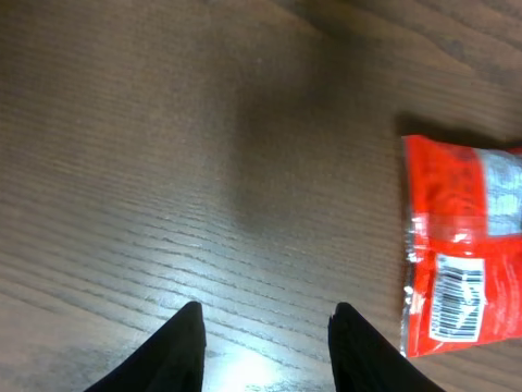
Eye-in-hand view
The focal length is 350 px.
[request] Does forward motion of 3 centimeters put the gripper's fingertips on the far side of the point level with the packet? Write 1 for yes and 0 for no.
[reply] 0
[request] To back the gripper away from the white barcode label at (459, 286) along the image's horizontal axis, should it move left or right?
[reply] left
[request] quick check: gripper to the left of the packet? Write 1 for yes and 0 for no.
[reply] 1
